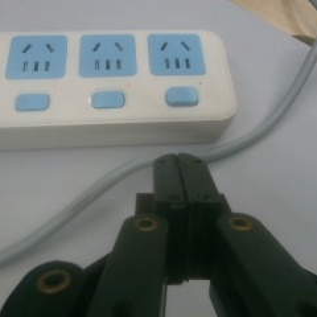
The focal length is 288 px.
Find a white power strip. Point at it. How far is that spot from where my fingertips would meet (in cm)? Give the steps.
Where the fingertips would meet: at (174, 175), depth ≈ 11.2 cm
White power strip: at (88, 85), depth ≈ 16.6 cm
Forward = object depth − fingertip depth = 16.6 − 11.2 = 5.4 cm
Right of the fingertips ≈ -4.6 cm
Down from the fingertips ≈ -4.9 cm
Total distance = √(forward² + right² + down²) = √(5.4² + (-4.6)² + (-4.9)²) = 8.6 cm
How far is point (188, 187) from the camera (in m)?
0.086
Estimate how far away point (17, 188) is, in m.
0.170
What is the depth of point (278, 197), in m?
0.176
